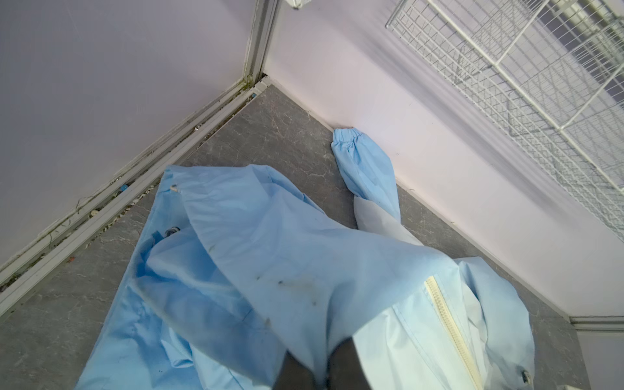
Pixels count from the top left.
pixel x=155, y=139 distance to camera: 38.5 cm
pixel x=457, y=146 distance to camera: 48.8 cm
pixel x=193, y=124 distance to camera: 43.1 cm
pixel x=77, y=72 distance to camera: 22.0 cm
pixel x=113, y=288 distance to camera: 26.2 cm
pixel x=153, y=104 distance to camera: 33.5 cm
